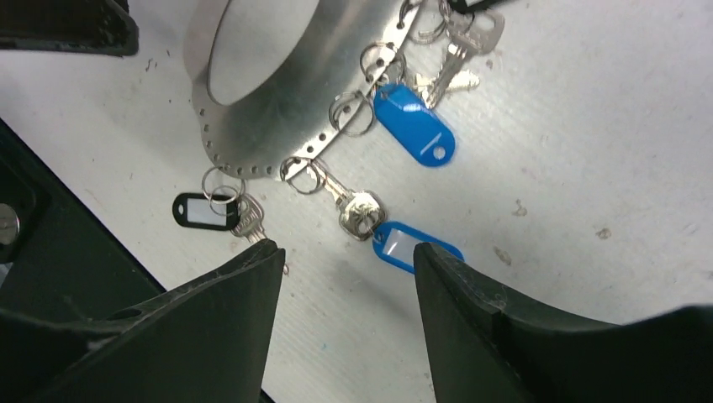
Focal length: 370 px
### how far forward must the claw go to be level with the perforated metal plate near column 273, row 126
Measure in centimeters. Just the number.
8.1

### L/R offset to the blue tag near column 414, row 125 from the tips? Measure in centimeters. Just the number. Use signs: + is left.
-3.3

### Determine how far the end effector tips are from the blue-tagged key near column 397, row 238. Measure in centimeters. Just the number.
4.9

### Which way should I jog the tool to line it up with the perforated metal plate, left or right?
left

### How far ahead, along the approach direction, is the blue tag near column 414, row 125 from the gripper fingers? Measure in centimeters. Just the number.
6.1

